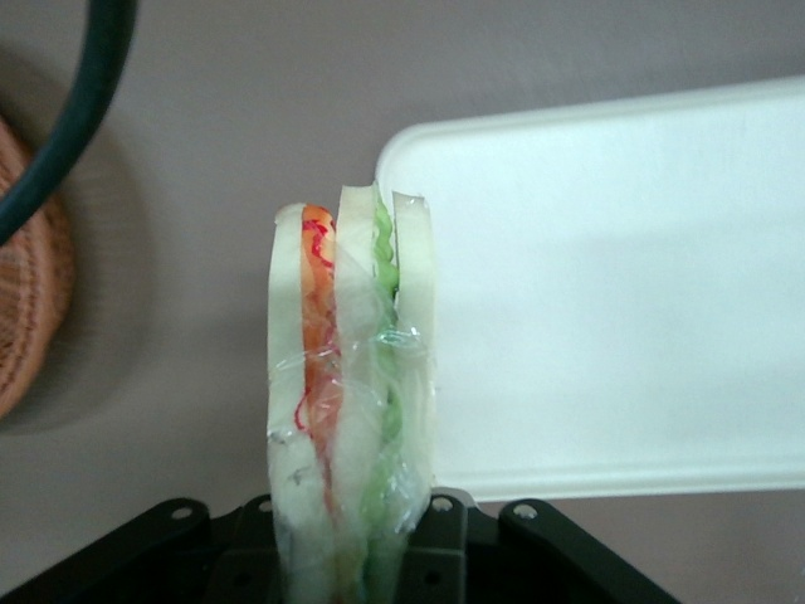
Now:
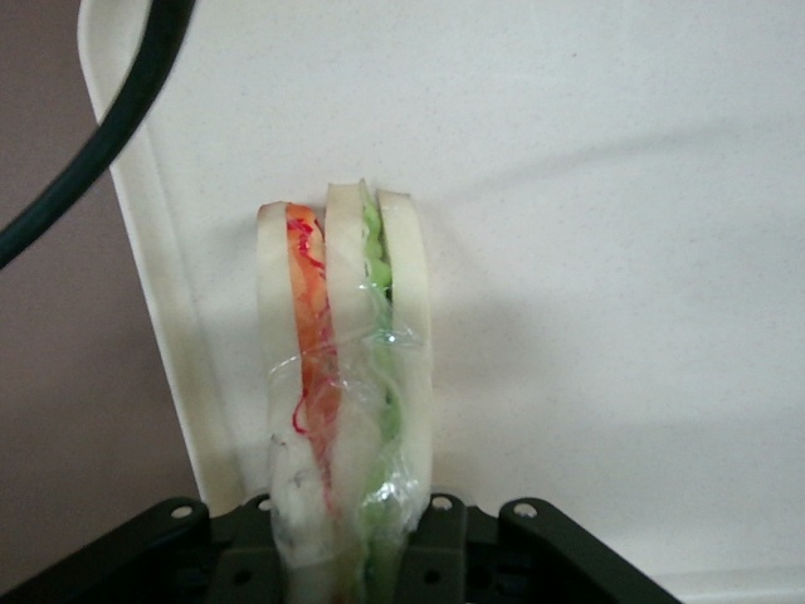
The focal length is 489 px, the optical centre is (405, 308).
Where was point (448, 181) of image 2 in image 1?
[554, 260]
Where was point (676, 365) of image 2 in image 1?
[656, 359]
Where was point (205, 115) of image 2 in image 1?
[433, 213]
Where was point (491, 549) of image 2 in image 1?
on the gripper
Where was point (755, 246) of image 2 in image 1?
[699, 305]
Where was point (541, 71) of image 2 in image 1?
[606, 212]
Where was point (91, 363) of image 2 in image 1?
hidden
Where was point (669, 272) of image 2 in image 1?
[657, 314]
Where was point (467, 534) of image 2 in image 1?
on the gripper
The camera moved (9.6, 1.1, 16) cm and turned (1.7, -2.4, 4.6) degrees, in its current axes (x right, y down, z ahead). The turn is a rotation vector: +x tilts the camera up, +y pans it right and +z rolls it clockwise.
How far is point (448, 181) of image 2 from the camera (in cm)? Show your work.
Match in image 1: (554, 260)
Lens distortion: small
With the camera's turn undone = (554, 260) rotated by (-1.7, 2.4, -4.6) degrees = (572, 261)
Parallax in x = 572 - 448 = 124 px
Pixels from centre = 572 - 405 = 167 px
Depth = (focal length * move right - pixels from centre * move ahead) / parallax = (489 * 9.6 - 167 * 16) / 124 = (4694.4 - 2672) / 124 = 2022.4 / 124 = 16.3 cm
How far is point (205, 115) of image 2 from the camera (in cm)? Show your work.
Match in image 1: (433, 213)
Lens distortion: small
With the camera's turn undone = (433, 213) rotated by (-1.7, 2.4, -4.6) degrees = (446, 225)
Parallax in x = 446 - 205 = 241 px
Pixels from centre = 446 - 405 = 41 px
Depth = (focal length * move right - pixels from centre * move ahead) / parallax = (489 * 9.6 - 41 * 16) / 241 = (4694.4 - 656) / 241 = 4038.4 / 241 = 16.8 cm
